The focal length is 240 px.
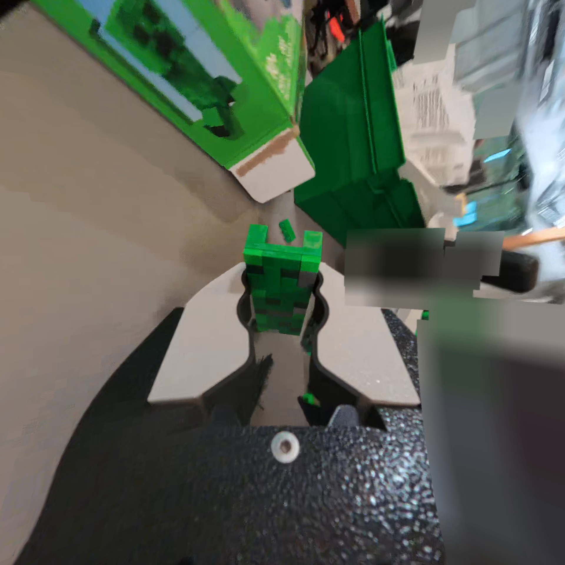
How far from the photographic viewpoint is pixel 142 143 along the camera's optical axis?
0.154m

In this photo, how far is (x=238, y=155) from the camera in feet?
0.630

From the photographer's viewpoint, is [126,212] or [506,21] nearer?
[126,212]

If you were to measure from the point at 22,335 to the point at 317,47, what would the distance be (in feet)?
11.258

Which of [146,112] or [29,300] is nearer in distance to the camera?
[29,300]

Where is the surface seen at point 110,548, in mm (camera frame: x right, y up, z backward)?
(-27, -42, -38)

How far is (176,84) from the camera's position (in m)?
0.146

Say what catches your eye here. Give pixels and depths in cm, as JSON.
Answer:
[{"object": "narrow green brick column", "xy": [281, 290], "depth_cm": 11.9}, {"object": "green printed box", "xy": [195, 76], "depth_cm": 14.2}, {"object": "green bin", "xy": [351, 146], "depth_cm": 25.9}, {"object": "counter", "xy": [91, 244], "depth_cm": 12.3}]

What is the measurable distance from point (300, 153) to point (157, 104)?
10.3 cm

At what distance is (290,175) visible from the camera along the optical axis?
198 millimetres

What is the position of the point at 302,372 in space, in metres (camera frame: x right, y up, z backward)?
(0.021, -0.099, -0.259)

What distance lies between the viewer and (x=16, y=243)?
0.332ft

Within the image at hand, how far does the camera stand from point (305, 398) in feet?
0.809

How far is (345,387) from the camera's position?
0.066 meters

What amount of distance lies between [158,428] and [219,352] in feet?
0.080

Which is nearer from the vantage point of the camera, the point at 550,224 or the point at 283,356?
the point at 283,356

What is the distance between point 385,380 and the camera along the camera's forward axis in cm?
6.7

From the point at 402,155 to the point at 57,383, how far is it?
288 mm
